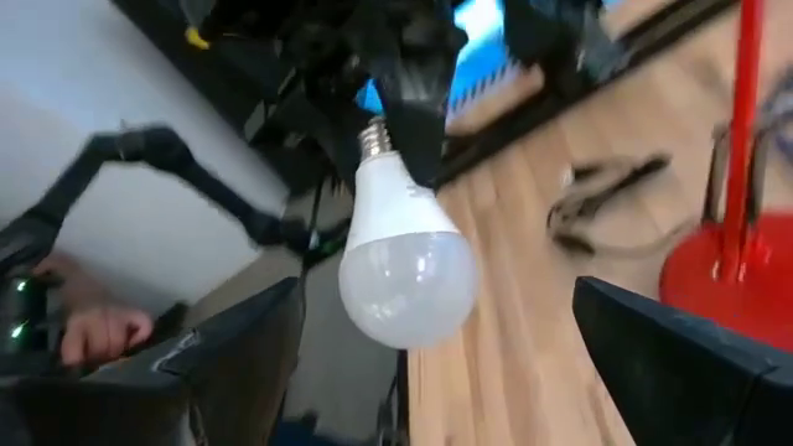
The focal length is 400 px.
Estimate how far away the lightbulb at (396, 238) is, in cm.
15.6
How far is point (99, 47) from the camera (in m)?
2.531
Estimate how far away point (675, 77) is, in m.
0.523
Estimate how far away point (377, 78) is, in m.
0.175
